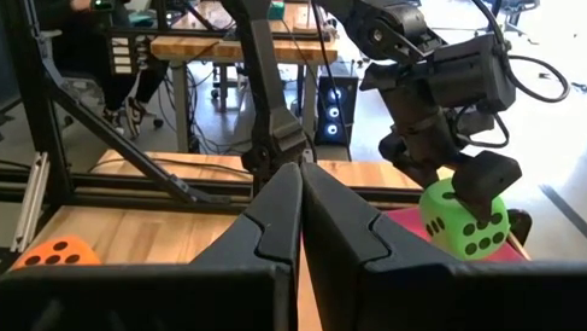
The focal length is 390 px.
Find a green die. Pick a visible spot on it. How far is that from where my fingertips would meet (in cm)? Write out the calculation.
Where the fingertips would meet: pixel (307, 185), depth ≈ 10.9 cm
Green die: pixel (469, 239), depth ≈ 42.8 cm
Ahead = object depth - fingertip depth = 42.8 - 10.9 = 31.9 cm
Right of the fingertips ≈ 20.9 cm
Down from the fingertips ≈ 11.5 cm
Total distance = √(ahead² + right² + down²) = √(31.9² + 20.9² + 11.5²) = 39.8 cm
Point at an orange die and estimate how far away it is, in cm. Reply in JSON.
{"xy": [62, 251], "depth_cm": 47.8}
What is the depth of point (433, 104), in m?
0.43
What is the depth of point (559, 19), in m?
4.29
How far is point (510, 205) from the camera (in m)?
2.03
